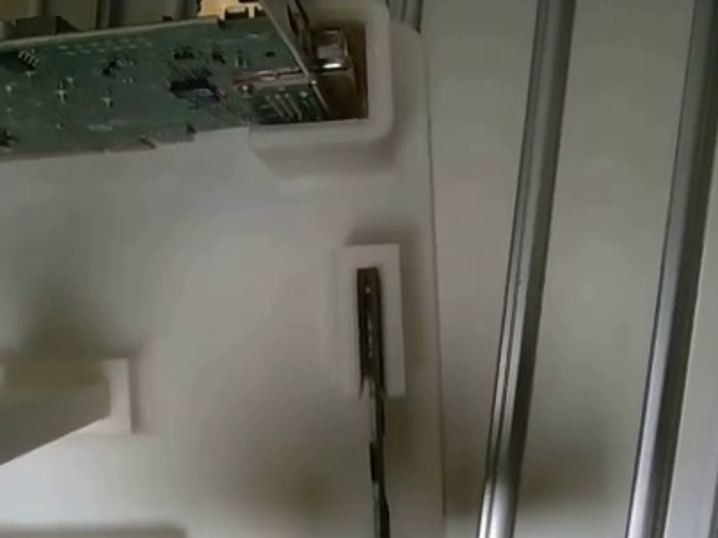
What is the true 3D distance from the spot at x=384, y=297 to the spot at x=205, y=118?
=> Roughly 2.1 inches.
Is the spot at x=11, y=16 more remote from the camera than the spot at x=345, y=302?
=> Yep.
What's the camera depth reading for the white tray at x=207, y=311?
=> Roughly 7.2 inches.
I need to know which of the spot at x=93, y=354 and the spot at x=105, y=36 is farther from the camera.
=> The spot at x=93, y=354.
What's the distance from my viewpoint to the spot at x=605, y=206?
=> Roughly 7.3 inches.
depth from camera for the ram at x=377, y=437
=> Roughly 6.6 inches.
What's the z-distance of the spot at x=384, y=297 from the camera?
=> Roughly 6.2 inches.
